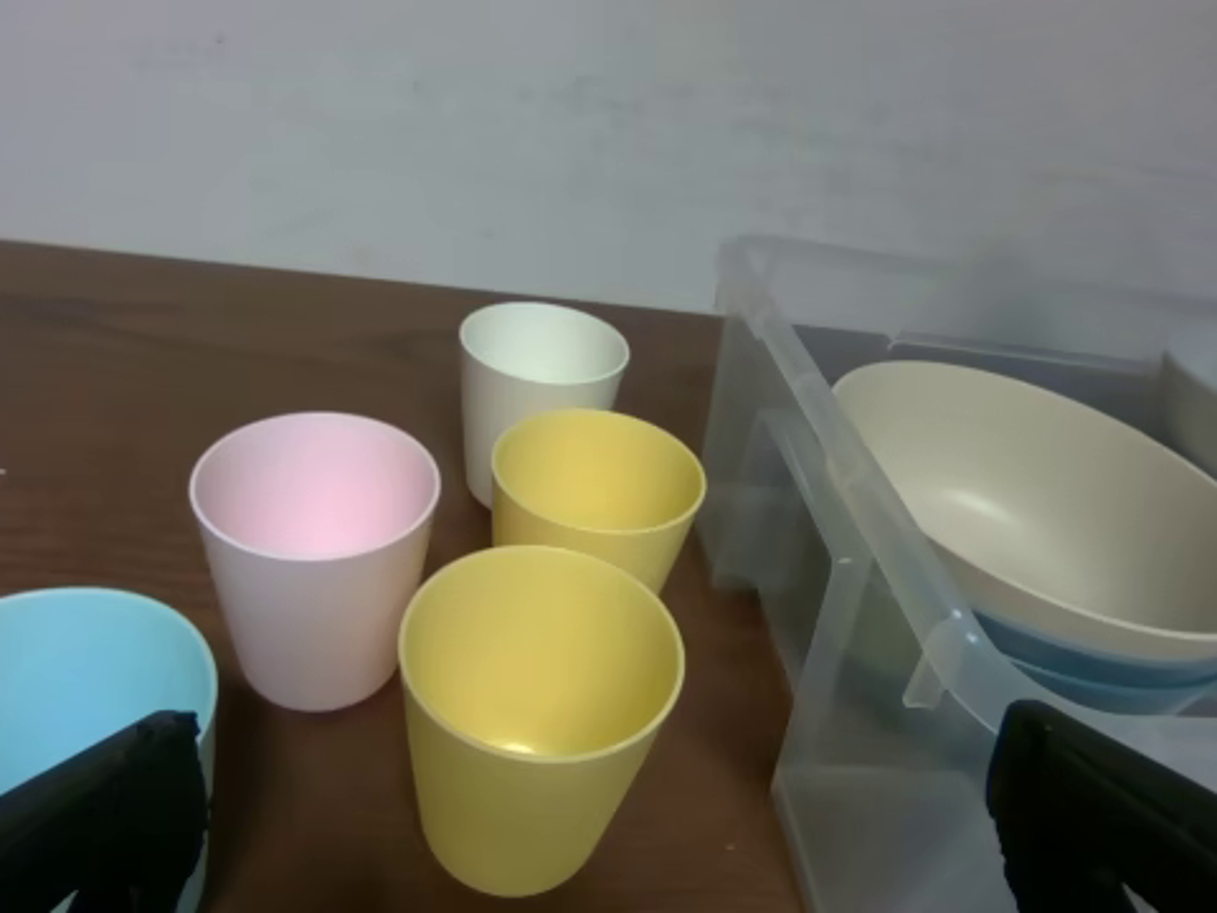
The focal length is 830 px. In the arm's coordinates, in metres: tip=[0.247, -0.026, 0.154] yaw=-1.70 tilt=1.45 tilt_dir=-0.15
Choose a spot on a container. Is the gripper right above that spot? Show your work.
Container: pixel (906, 686)
Where the gripper would land: below the picture
Error right in the picture ≈ 0.091 m
Error up in the picture ≈ 0.075 m
Picture right, in the arm's axes = (cos(yaw), sin(yaw)) = (cos(-1.70), sin(-1.70)) = (-0.129, -0.992)
Picture up, in the arm's axes = (-sin(yaw), cos(yaw)) = (0.992, -0.129)
Move = error right × picture right + error up × picture up = 0.091 × (-0.129, -0.992) + 0.075 × (0.992, -0.129) = (0.063, -0.100) m
Target = tip + move = (0.247, -0.026) + (0.063, -0.100) = (0.310, -0.126) m
Distance to move = √(0.063² + (-0.100)²) = 0.118 m
Lined up (within 0.02 m)? 0.118 ≥ 0.02, so no
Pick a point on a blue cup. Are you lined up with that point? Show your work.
Blue cup: pixel (36, 670)
Where the gripper would land: below the picture
Error right in the picture ≈ -0.122 m
Error up in the picture ≈ 0.084 m
Picture right, in the arm's axes = (cos(yaw), sin(yaw)) = (cos(-1.70), sin(-1.70)) = (-0.129, -0.992)
Picture up, in the arm's axes = (-sin(yaw), cos(yaw)) = (0.992, -0.129)
Move = error right × picture right + error up × picture up = -0.122 × (-0.129, -0.992) + 0.084 × (0.992, -0.129) = (0.099, 0.110) m
Target = tip + move = (0.247, -0.026) + (0.099, 0.110) = (0.346, 0.084) m
Distance to move = √(0.099² + 0.110²) = 0.148 m
Lined up (within 0.02 m)? 0.148 ≥ 0.02, so no
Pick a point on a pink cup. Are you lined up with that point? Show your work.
Pink cup: pixel (313, 485)
Where the gripper would land: below the picture
Error right in the picture ≈ -0.078 m
Error up in the picture ≈ 0.180 m
Picture right, in the arm's axes = (cos(yaw), sin(yaw)) = (cos(-1.70), sin(-1.70)) = (-0.129, -0.992)
Picture up, in the arm's axes = (-sin(yaw), cos(yaw)) = (0.992, -0.129)
Move = error right × picture right + error up × picture up = -0.078 × (-0.129, -0.992) + 0.180 × (0.992, -0.129) = (0.189, 0.054) m
Target = tip + move = (0.247, -0.026) + (0.189, 0.054) = (0.436, 0.028) m
Distance to move = √(0.189² + 0.054²) = 0.197 m
Lined up (within 0.02 m)? 0.197 ≥ 0.02, so no
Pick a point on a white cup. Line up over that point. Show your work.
White cup: pixel (543, 353)
Where the gripper would land: below the picture
Error right in the picture ≈ -0.002 m
Error up in the picture ≈ 0.292 m
Picture right, in the arm's axes = (cos(yaw), sin(yaw)) = (cos(-1.70), sin(-1.70)) = (-0.129, -0.992)
Picture up, in the arm's axes = (-sin(yaw), cos(yaw)) = (0.992, -0.129)
Move = error right × picture right + error up × picture up = -0.002 × (-0.129, -0.992) + 0.292 × (0.992, -0.129) = (0.290, -0.036) m
Target = tip + move = (0.247, -0.026) + (0.290, -0.036) = (0.537, -0.062) m
Distance to move = √(0.290² + (-0.036)²) = 0.292 m
Lined up to begin with (within 0.02 m)? 0.292 ≥ 0.02, so no
